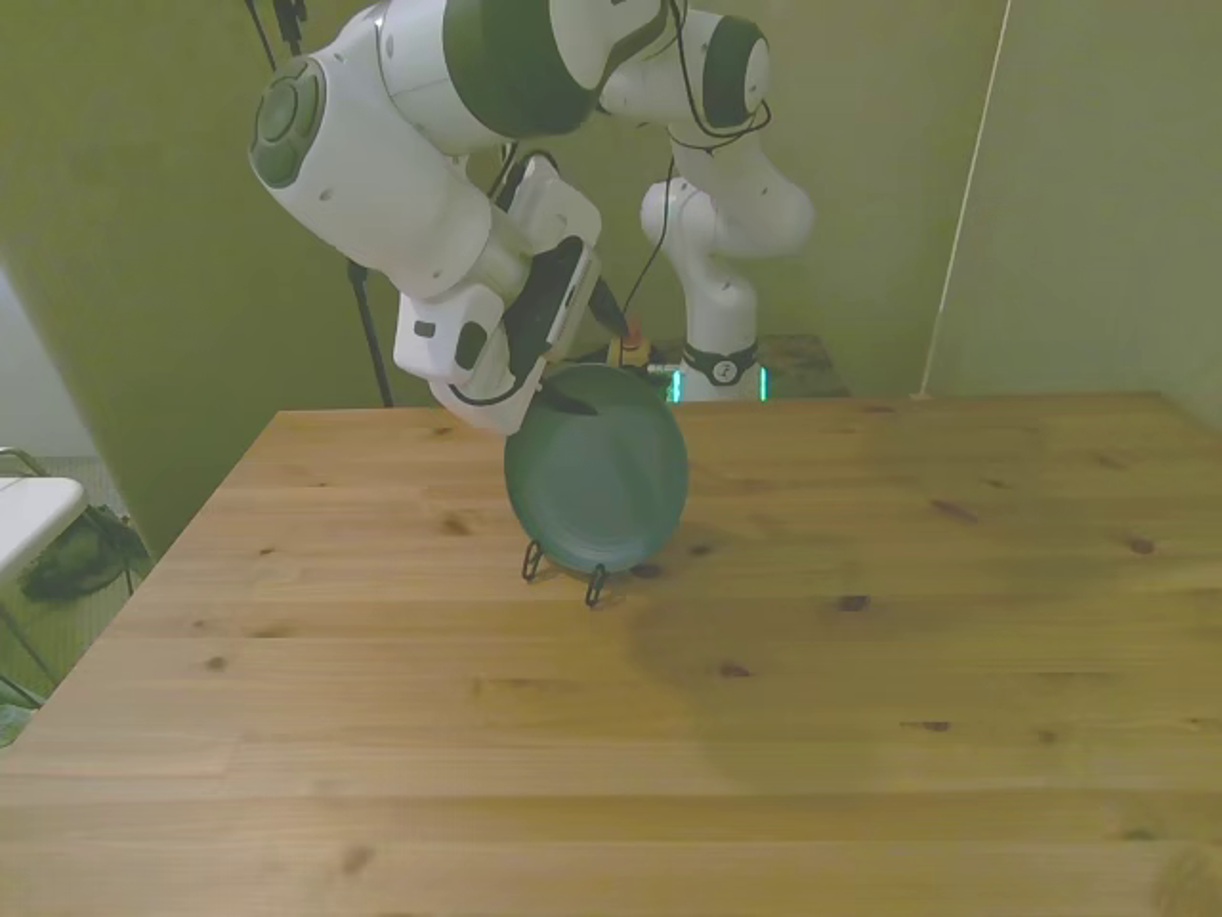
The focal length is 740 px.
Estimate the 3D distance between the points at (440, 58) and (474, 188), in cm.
8.8
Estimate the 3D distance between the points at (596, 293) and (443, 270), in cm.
18.3
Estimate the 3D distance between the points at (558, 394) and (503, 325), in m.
0.094
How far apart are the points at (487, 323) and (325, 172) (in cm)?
14.5
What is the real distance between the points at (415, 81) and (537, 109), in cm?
7.6
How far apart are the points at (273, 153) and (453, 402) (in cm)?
19.7
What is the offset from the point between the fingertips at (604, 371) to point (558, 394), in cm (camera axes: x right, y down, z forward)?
-3.8, 2.6, -5.7
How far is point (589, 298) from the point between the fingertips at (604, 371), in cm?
7.8
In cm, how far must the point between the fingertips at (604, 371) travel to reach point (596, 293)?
8.0
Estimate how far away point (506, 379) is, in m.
0.563
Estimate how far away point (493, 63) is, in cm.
39.6
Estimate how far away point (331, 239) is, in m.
0.441
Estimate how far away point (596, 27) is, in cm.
42.7
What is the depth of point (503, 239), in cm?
49.4
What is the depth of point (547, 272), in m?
0.567
